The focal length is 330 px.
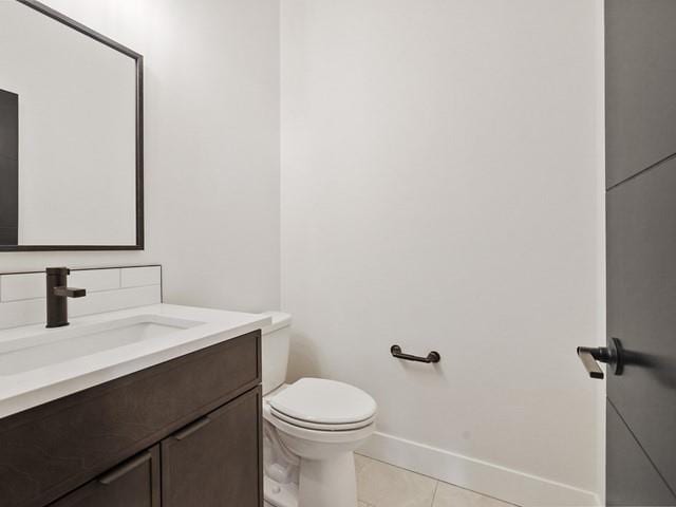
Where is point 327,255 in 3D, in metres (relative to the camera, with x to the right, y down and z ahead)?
(-0.06, 0.01, 1.82)

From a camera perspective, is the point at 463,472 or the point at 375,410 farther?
the point at 463,472

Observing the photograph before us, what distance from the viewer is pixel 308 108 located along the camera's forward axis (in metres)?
1.87

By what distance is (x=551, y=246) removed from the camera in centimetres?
134

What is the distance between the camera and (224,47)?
1571 mm

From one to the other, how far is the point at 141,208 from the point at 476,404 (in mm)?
1610

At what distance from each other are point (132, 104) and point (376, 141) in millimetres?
1051

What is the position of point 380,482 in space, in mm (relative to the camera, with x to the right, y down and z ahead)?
(199, 1065, 1540)

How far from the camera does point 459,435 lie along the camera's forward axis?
153cm

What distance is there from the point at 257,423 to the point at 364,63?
5.52 ft

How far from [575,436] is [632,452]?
98 centimetres

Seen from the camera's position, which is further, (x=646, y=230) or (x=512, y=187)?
(x=512, y=187)

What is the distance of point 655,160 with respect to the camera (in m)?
0.43

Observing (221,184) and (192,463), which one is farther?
(221,184)

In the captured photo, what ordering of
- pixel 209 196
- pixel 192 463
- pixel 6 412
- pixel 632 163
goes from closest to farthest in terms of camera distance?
pixel 6 412
pixel 632 163
pixel 192 463
pixel 209 196

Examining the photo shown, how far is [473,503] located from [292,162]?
6.17ft

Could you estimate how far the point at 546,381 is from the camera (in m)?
1.36

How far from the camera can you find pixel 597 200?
1265mm

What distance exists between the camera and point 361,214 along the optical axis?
1723 mm

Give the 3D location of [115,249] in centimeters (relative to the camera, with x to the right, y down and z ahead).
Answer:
(-76, -1, 113)

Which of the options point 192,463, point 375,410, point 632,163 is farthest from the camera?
point 375,410

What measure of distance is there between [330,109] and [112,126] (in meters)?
1.05

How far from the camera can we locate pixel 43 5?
958 mm
